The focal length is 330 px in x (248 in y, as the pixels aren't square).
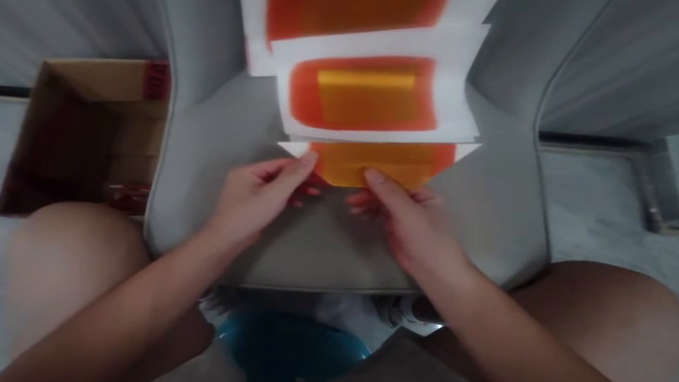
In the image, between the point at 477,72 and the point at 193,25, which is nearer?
the point at 193,25

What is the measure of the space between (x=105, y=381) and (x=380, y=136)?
0.394 meters

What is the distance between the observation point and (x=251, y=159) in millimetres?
372

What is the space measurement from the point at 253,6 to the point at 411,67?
0.202 metres

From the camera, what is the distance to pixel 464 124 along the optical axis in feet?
1.395

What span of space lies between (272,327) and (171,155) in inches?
21.14

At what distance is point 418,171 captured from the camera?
12.30 inches

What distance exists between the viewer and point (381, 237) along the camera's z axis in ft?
1.167

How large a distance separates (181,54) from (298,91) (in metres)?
0.141

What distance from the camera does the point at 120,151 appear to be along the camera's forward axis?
2.582ft

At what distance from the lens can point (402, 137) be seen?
401 millimetres

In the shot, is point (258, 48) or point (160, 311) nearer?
point (160, 311)

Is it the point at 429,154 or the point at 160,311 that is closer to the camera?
the point at 160,311

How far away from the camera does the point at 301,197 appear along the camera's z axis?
356 millimetres

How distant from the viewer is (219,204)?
28.5cm

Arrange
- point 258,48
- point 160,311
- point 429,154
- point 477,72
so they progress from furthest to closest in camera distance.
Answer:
point 477,72 → point 258,48 → point 429,154 → point 160,311

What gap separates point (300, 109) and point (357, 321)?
0.667 metres

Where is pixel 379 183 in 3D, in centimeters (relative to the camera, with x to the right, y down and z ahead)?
(3.3, -0.9, 29.4)

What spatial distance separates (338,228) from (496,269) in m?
0.186

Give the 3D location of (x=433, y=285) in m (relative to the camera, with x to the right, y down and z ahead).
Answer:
(0.076, 0.103, 0.287)

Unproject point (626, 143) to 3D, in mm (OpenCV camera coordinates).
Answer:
(829, -187, 1090)

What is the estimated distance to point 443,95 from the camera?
1.398 ft

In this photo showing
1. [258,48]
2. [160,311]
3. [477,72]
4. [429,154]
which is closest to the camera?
[160,311]
